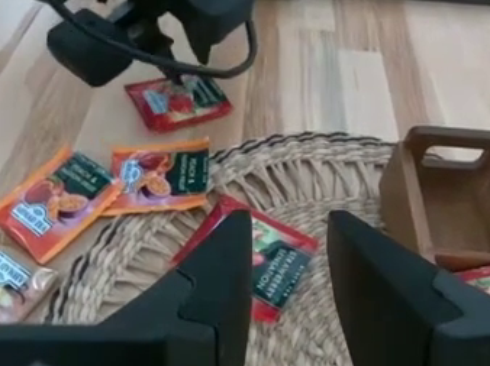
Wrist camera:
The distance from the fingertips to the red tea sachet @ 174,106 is 12in.
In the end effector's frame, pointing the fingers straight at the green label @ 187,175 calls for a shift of 2in left and 3in down.
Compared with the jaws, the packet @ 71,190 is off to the left.
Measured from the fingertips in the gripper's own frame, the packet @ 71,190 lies 5in left, 4in down and 8in forward.
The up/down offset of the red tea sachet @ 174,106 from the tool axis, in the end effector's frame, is 2in down.
